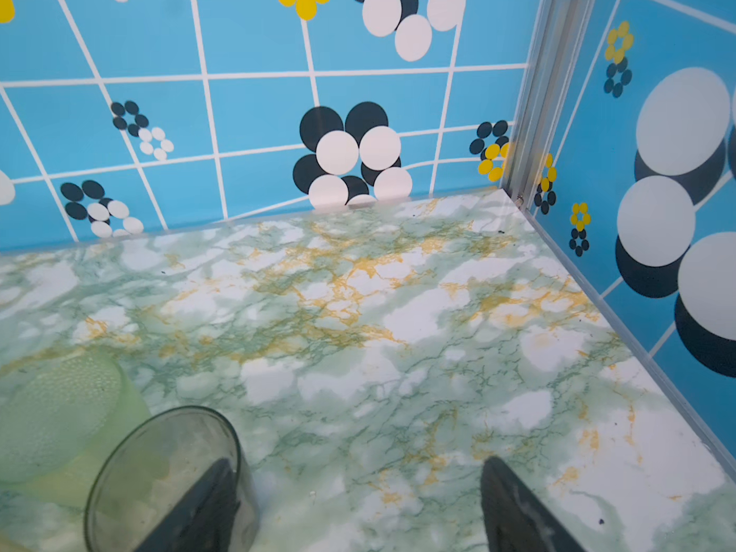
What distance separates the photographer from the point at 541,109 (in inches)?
18.13

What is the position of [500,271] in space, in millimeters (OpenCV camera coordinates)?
(136, -5, 375)

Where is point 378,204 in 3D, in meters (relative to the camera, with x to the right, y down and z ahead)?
(0.014, -0.088, 0.467)

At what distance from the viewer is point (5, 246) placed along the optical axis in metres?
0.452

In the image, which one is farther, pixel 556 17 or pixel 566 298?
pixel 556 17

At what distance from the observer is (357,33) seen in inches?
15.54

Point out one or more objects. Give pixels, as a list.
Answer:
- short grey glass (157, 476)

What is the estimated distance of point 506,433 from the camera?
258mm

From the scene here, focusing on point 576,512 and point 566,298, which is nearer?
point 576,512

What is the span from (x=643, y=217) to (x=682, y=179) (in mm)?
49

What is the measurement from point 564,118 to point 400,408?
15.33 inches

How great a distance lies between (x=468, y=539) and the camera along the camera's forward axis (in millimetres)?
215

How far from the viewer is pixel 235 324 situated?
329 millimetres

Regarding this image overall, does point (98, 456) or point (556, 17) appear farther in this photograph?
point (556, 17)

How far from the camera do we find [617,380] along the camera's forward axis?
285 millimetres

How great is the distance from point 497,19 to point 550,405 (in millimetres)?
391

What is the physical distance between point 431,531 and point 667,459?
16.4 centimetres

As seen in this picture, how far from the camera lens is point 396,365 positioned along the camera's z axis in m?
0.297
